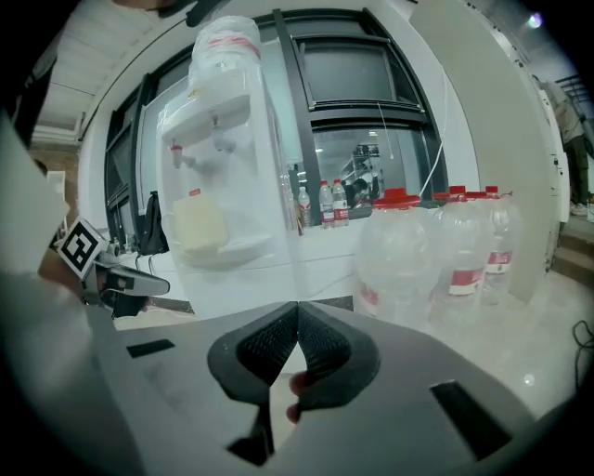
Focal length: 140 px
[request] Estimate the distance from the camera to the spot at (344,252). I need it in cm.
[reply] 54.4 cm
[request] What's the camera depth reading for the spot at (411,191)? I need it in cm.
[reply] 91.7 cm
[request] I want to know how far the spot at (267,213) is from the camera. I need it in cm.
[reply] 24.7 cm
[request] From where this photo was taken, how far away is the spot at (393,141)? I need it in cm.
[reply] 84.1 cm
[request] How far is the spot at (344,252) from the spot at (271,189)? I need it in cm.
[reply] 41.6 cm
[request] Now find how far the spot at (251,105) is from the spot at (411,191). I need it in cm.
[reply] 122.8 cm
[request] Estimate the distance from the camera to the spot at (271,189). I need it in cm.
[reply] 23.8 cm
